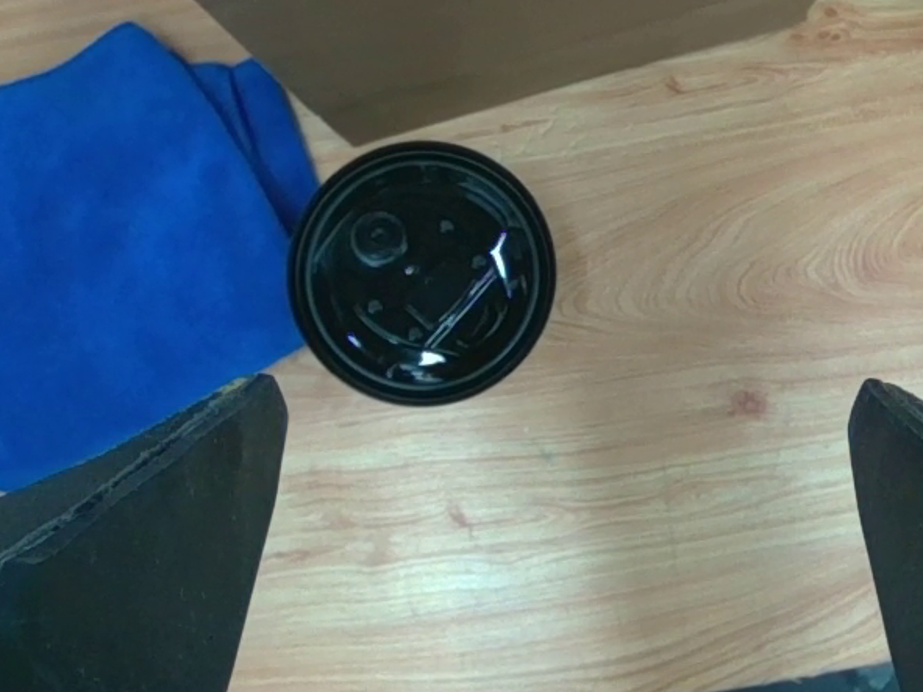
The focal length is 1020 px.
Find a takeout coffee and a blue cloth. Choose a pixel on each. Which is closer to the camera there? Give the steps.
Takeout coffee: pixel (420, 272), depth ≈ 35.7 cm
Blue cloth: pixel (61, 256), depth ≈ 40.6 cm
Comparison: 35.7 < 40.6
Closer to the camera: takeout coffee
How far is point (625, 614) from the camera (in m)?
0.426
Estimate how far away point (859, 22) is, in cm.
45.3
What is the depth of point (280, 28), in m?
0.292
